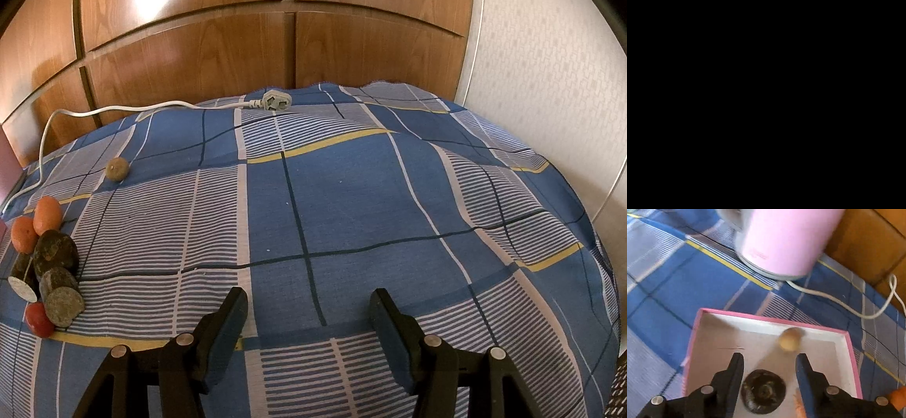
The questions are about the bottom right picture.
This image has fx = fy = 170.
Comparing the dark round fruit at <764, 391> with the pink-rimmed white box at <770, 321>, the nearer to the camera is the dark round fruit.
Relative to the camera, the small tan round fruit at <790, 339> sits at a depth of 0.189 meters.
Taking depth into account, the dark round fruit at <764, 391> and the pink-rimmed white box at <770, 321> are 0.075 meters apart.
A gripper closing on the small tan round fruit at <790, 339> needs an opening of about 0.026 meters.
